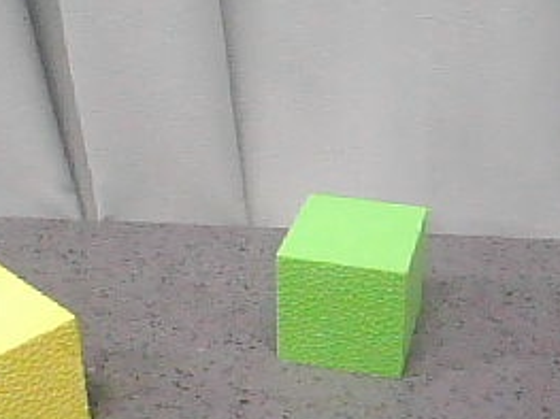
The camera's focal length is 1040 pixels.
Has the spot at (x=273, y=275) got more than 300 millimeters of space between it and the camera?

Yes.

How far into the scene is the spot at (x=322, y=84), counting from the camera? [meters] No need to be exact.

0.58 meters.

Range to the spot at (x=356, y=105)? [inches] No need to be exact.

23 inches.

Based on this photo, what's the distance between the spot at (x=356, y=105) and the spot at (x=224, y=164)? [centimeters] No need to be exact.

8 centimeters.

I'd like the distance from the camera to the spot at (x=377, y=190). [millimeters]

603 millimeters.

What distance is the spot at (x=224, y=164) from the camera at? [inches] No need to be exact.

23 inches.

